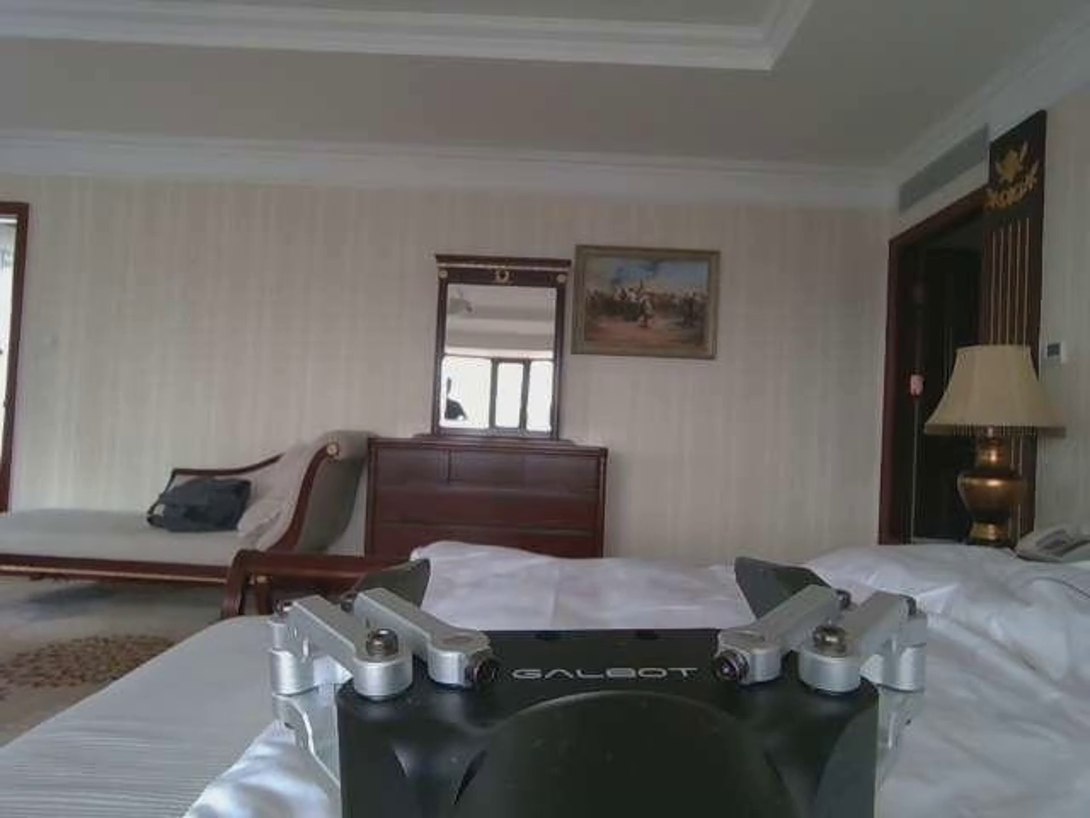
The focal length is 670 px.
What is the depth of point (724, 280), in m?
3.744
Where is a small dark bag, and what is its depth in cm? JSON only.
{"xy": [200, 505], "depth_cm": 312.8}
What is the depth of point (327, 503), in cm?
317.1
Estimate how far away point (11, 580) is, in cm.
356.1
